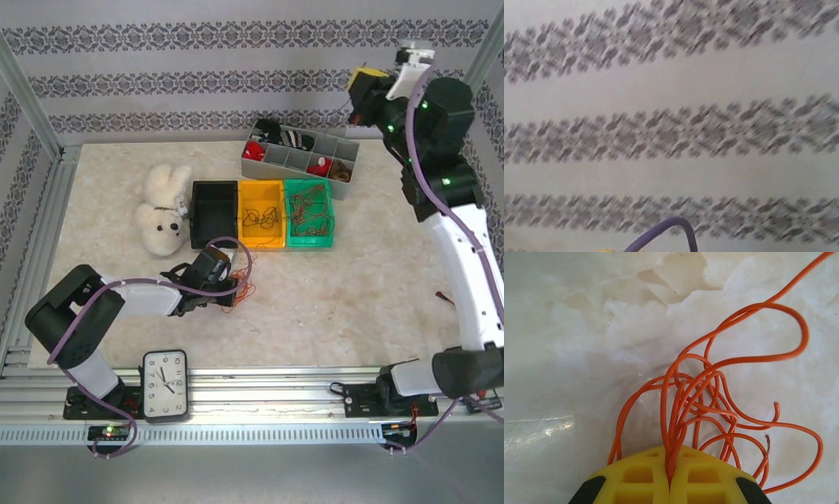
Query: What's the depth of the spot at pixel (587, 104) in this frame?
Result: 21.5 inches
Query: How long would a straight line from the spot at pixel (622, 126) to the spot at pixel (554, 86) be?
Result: 4.3 inches
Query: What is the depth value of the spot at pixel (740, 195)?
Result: 21.4 inches
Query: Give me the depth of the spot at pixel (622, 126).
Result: 21.5 inches
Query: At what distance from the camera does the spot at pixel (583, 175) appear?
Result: 24.0 inches
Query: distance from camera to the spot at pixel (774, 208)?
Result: 21.3 inches
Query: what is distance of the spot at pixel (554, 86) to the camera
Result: 21.5 inches
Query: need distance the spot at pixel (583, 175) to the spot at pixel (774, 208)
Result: 10.7 inches
